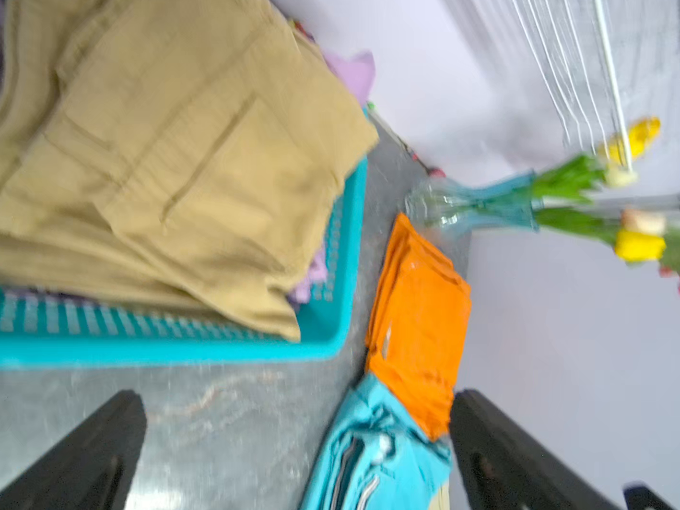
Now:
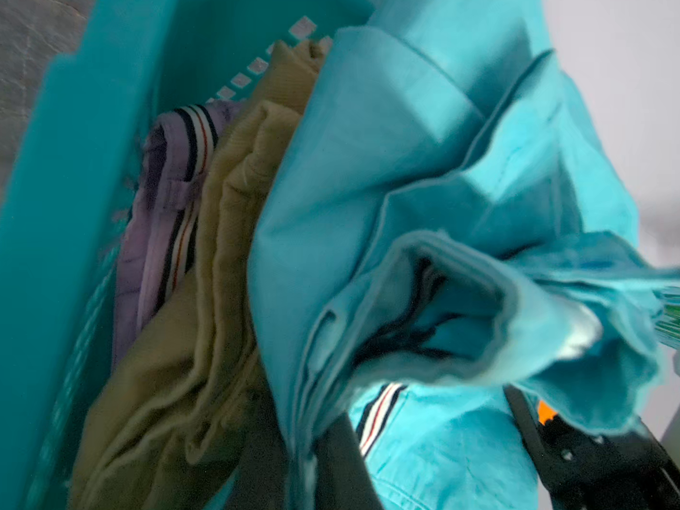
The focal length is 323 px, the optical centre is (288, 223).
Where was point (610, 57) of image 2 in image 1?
[384, 5]
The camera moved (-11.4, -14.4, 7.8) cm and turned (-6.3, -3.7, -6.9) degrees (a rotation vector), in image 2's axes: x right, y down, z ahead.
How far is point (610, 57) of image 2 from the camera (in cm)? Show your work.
Same point in image 1: (384, 5)
Lens distortion: small, but non-square pixels can throw off triangulation
Depth by eye ≈ 29.4 cm
